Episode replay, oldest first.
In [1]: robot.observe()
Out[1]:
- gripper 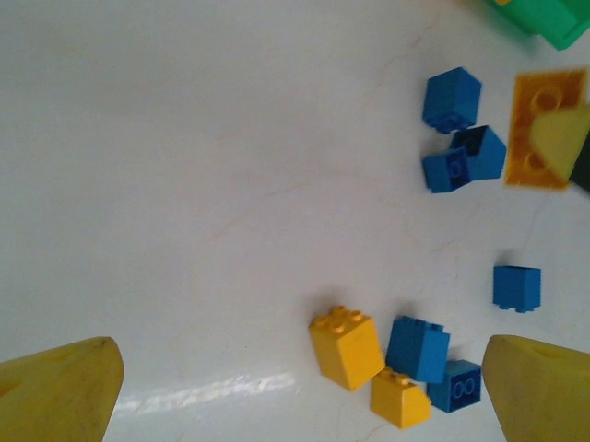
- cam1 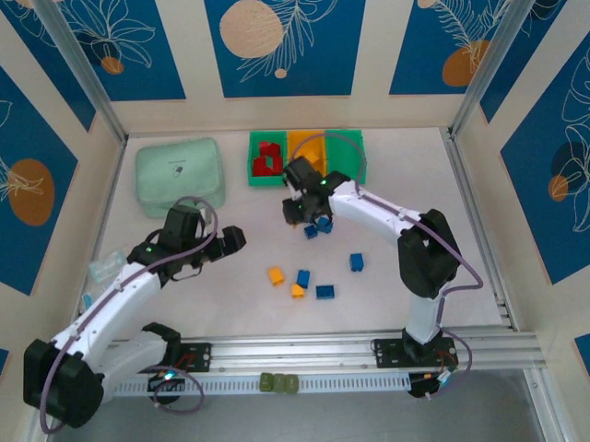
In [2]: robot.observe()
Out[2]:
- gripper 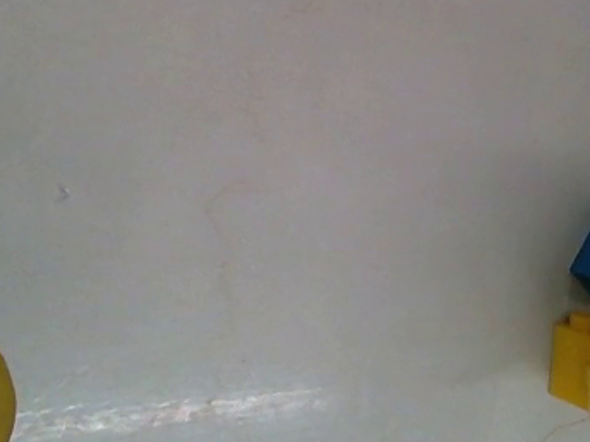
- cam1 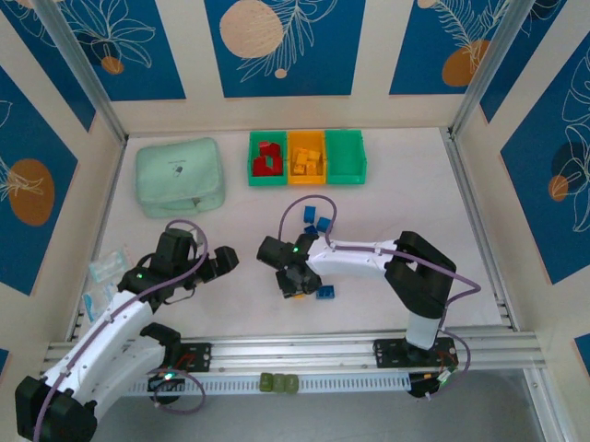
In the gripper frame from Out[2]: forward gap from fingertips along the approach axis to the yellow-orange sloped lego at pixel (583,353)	5 in
